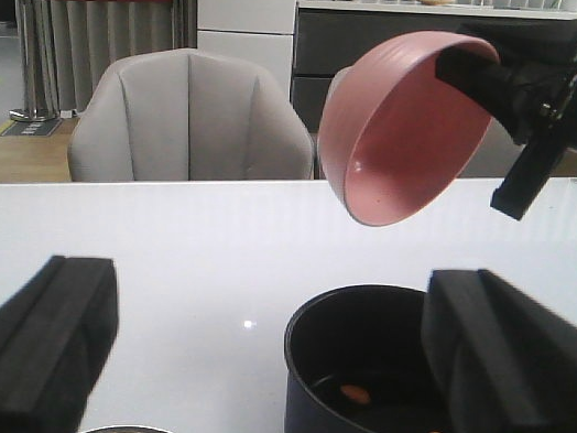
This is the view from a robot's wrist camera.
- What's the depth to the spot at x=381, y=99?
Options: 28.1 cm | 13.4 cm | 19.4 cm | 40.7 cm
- 28.1 cm
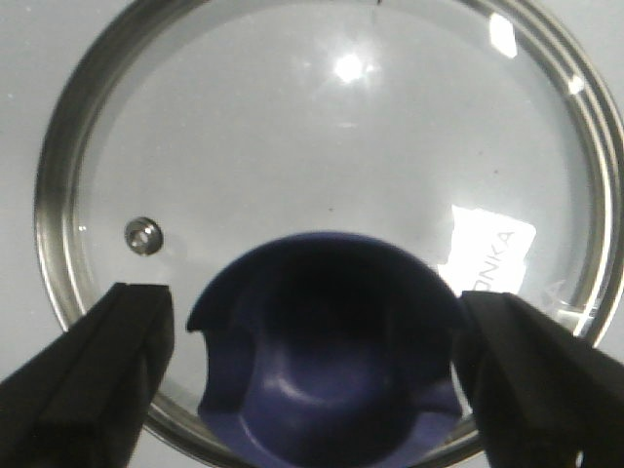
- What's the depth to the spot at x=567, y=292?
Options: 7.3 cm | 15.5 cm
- 15.5 cm
